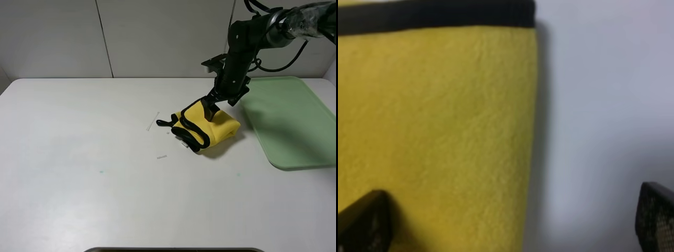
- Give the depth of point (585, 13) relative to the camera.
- 12.7 cm
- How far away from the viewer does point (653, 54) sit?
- 13.2 cm
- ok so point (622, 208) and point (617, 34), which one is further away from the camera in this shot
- point (622, 208)
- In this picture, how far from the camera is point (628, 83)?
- 13.5 cm
